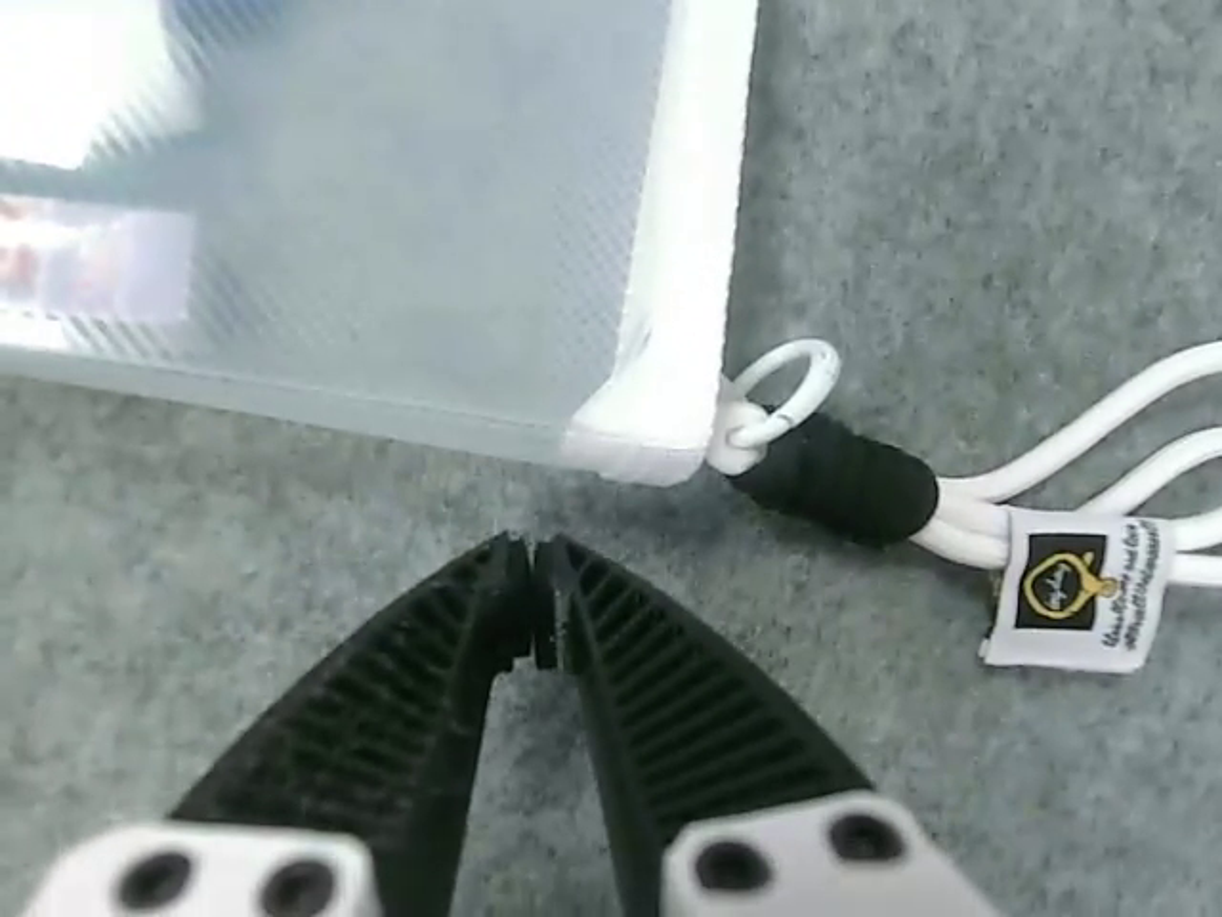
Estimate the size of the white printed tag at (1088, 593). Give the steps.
Real span ~ 2.8 cm
Endpoints: (1004, 587), (1162, 599)
Apparent span = sqrt((1162 - 1004)**2 + (599 - 587)**2) = 158 px
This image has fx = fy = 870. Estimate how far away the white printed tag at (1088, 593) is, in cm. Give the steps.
Depth = focal length * real span / apparent span = 870 * 2.8 / 158 = 15.4 cm
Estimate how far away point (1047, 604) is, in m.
0.15
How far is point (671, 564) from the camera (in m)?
0.14
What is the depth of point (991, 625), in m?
0.15
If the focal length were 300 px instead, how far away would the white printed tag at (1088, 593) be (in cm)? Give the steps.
Depth = focal length * real span / apparent span = 300 * 2.8 / 158 = 5.3 cm
